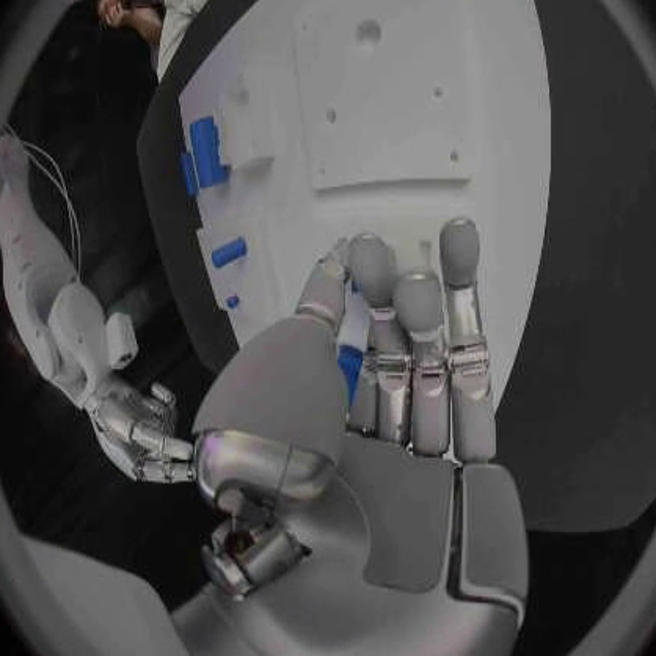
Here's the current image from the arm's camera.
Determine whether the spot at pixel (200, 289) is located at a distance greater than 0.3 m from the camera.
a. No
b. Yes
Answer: b
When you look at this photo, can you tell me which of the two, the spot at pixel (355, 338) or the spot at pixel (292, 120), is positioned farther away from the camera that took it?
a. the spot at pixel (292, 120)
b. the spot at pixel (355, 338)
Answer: b
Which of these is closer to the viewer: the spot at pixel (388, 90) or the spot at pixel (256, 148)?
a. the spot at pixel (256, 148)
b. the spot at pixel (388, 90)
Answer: b
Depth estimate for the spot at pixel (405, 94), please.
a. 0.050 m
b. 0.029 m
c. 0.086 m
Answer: c
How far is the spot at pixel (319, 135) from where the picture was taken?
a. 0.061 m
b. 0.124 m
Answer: b
